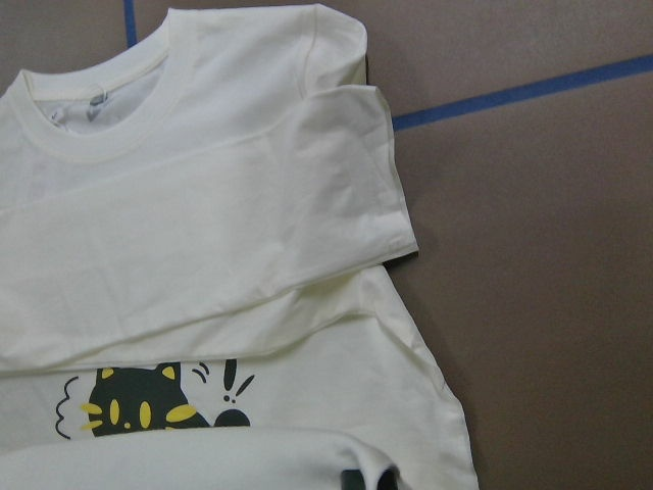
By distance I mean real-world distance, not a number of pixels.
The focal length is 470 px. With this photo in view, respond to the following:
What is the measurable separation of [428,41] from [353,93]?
2.46 inches

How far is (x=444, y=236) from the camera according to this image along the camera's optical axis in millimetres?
317

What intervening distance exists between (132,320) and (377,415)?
0.206 m

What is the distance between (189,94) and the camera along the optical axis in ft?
1.260

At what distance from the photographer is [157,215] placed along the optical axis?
1.250ft

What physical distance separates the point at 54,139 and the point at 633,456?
19.71 inches

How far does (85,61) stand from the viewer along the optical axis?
423 millimetres

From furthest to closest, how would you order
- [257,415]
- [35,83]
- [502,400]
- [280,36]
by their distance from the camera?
[35,83]
[280,36]
[257,415]
[502,400]

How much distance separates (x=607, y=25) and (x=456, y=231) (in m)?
0.160

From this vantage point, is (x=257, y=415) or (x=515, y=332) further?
(x=257, y=415)

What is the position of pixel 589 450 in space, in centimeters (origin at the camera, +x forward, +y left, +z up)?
(28.1, -15.6, -12.4)

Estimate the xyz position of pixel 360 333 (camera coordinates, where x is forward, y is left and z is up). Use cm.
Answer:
(32.4, -2.3, -6.2)

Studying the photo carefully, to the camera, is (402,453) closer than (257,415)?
Yes

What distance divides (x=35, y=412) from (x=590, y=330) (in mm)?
439

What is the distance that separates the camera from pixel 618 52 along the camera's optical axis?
29.3 cm

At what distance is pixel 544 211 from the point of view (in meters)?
0.299

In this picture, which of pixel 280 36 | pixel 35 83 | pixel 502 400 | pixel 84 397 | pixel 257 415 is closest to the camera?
pixel 502 400

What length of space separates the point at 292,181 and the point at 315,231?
4.2cm

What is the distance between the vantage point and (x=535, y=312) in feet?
0.971

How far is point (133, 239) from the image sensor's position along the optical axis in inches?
15.12

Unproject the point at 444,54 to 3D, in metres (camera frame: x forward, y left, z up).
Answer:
(0.327, -0.081, 0.131)

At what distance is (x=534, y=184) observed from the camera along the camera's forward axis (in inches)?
11.91

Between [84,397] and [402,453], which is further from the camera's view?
[84,397]
